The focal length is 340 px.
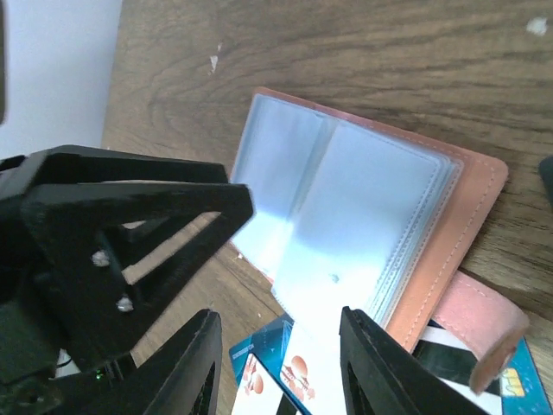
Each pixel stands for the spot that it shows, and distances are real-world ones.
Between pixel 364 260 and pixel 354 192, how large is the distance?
0.099 ft

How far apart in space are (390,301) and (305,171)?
3.00 inches

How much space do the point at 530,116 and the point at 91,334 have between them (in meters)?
0.164

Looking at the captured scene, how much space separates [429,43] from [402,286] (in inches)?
3.94

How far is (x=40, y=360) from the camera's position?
10.0 cm

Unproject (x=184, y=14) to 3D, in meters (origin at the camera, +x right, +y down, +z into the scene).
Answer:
(-0.090, -0.193, 0.334)

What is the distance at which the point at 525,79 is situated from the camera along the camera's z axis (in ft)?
0.368

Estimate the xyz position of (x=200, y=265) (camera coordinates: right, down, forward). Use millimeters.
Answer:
(-31, 25, 143)

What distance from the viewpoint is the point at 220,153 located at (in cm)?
26.2

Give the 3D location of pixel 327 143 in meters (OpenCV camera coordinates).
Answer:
(0.026, -0.031, 0.163)

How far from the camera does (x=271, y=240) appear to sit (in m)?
0.193

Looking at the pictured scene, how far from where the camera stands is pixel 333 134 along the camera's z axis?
6.29 inches

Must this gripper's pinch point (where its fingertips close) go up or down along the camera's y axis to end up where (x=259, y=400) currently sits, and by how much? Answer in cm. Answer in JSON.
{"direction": "down", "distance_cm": 8.4}

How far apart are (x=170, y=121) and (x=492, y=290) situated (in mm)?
313

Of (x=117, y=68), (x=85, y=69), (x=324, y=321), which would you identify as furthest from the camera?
(x=85, y=69)

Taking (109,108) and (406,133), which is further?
(109,108)

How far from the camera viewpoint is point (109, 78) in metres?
0.594

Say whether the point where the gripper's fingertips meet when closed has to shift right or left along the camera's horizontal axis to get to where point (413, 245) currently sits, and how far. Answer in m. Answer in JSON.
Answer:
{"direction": "right", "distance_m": 0.051}

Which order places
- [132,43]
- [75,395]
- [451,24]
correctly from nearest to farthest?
[451,24], [75,395], [132,43]

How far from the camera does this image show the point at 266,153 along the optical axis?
199 mm

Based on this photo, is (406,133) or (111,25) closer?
(406,133)

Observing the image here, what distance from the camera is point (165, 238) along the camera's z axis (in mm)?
173

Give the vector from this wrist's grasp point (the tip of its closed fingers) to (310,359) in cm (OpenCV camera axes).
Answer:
(1.7, 4.5, 8.0)

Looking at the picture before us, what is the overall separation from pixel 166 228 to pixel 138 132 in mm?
291

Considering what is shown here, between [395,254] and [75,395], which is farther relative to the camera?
[75,395]

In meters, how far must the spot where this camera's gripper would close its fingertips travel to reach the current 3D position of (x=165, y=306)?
0.060

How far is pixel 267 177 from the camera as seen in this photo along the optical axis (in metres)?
0.197
